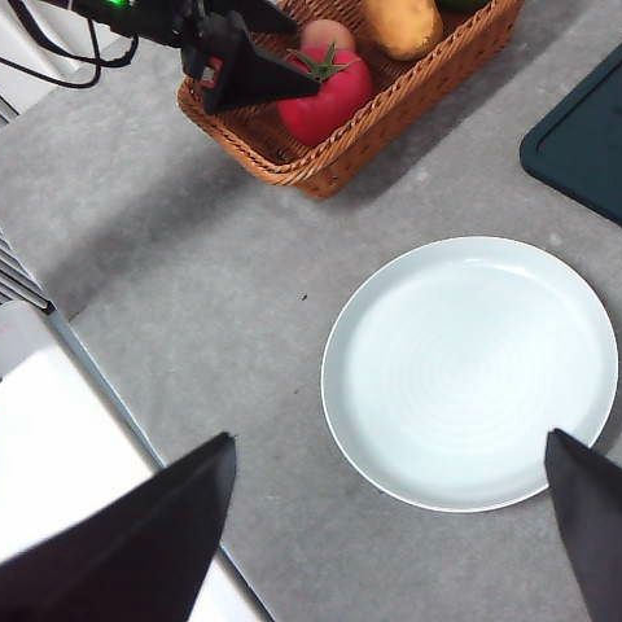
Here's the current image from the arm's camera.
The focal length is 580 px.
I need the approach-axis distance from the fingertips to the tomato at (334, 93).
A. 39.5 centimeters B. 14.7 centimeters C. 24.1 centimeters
A
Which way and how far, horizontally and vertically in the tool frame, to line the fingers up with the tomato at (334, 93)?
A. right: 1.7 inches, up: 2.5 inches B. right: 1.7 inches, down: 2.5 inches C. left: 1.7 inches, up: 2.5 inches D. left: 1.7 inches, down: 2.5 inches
C
